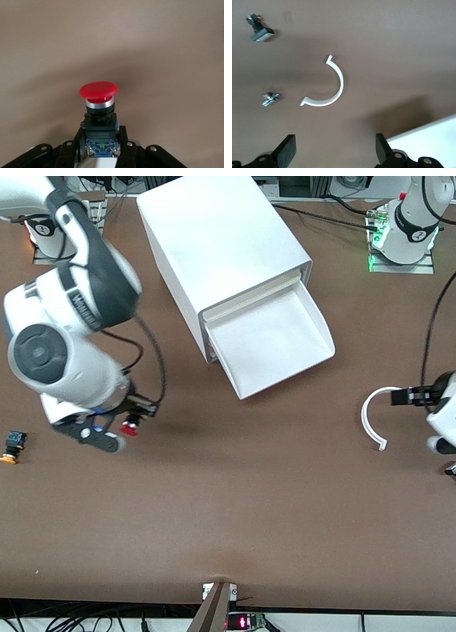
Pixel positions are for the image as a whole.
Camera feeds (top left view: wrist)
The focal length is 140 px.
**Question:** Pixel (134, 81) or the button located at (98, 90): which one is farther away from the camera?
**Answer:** pixel (134, 81)

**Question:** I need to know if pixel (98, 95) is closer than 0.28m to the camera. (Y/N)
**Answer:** Y

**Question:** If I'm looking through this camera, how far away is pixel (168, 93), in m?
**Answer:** 0.405m

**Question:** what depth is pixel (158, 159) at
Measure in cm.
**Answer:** 9.6cm

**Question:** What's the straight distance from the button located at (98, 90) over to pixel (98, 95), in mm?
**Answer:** 7mm

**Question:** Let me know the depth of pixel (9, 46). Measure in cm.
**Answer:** 38.0cm

